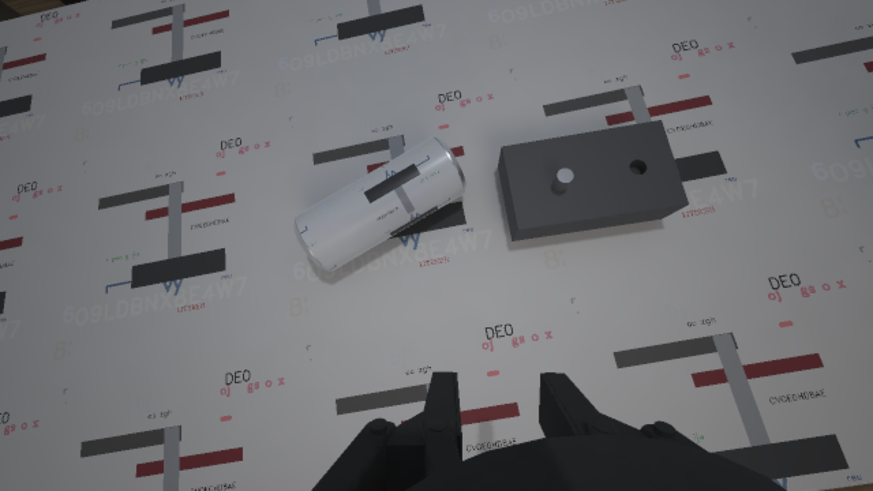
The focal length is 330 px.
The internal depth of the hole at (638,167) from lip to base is 0.010 m.
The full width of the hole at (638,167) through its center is 0.012 m.
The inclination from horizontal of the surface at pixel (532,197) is 0°.
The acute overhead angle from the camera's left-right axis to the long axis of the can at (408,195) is 30°.
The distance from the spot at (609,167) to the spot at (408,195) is 0.154 m.
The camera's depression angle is 76°.
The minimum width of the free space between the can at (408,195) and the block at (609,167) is 0.032 m.
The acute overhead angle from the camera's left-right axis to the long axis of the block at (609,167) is 7°.
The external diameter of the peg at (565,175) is 0.011 m.
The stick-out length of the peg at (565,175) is 0.015 m.
